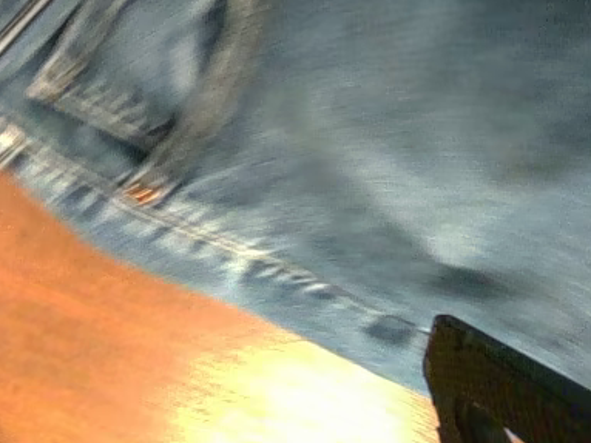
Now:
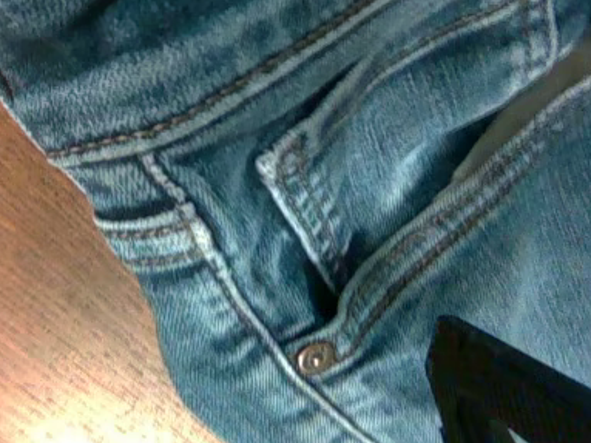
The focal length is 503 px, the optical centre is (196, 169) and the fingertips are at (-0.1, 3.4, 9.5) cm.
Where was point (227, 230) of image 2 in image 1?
[34, 128]
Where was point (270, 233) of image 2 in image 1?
[76, 126]
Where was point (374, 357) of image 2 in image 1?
[185, 185]
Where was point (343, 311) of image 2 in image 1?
[154, 159]
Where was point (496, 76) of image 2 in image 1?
out of view
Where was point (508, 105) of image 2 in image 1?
out of view
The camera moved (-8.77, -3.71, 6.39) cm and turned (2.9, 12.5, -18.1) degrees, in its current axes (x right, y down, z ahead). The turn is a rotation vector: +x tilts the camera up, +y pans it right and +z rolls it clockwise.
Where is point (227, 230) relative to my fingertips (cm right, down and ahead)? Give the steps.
Match in image 1: (34, 128)
Lens distortion: small
Without the rotation = (34, 128) rotated by (-2.9, -12.5, 18.1) degrees = (-76, 79)
Parallax in x = -76 - 227 = -303 px
Pixels from centre = -76 - 196 = -272 px
Depth = (focal length * move right - pixels from centre * move ahead) / parallax = (503 * (-8.77) - (-272) * 6.39) / (-303) = (-4411.31 - (-1738.08)) / (-303) = -2673.23 / (-303) = 8.8 cm
Right of the camera = (x - centre x) * depth / focal length = (227 - 196) * 8.8 / 503 = 0.5 cm
Down from the camera = (y - centre y) * depth / focal length = (230 - 169) * 8.8 / 503 = 1.1 cm
Offset = (right, down, depth) - fingertips = (0.5, 1.1, 8.8) - (-0.1, 3.4, 9.5) = (0.6, -2.3, -0.7) cm
Between the fingers? no
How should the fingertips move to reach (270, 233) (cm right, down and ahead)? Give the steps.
Match in image 1: (76, 126)
Lens distortion: small
Without the rotation = (76, 126) rotated by (-2.9, -12.5, 18.1) degrees = (-28, 93)
Parallax in x = -28 - 270 = -298 px
Pixels from centre = -28 - 196 = -224 px
Depth = (focal length * move right - pixels from centre * move ahead) / parallax = (503 * (-8.77) - (-224) * 6.39) / (-298) = (-4411.31 - (-1431.36)) / (-298) = -2979.95 / (-298) = 10.0 cm
Right of the camera = (x - centre x) * depth / focal length = (270 - 196) * 10.0 / 503 = 1.5 cm
Down from the camera = (y - centre y) * depth / focal length = (233 - 169) * 10.0 / 503 = 1.3 cm
Offset = (right, down, depth) - fingertips = (1.5, 1.3, 10.0) - (-0.1, 3.4, 9.5) = (1.6, -2.1, 0.5) cm
Between the fingers? maybe
